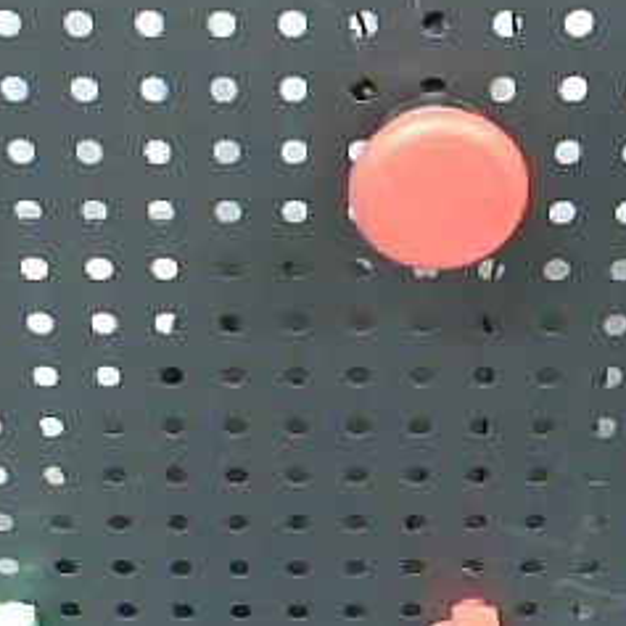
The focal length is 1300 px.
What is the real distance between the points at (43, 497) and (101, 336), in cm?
5.4
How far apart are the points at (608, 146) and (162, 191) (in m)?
0.10
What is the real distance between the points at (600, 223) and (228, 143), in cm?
9.0
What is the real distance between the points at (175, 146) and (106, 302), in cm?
4.6
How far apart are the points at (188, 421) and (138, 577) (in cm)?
5.6
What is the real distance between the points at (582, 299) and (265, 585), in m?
0.12
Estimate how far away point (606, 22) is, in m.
0.28
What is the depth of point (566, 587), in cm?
36.0
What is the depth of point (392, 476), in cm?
34.2
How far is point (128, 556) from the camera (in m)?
0.35
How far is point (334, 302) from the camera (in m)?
0.32
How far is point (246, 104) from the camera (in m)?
0.30
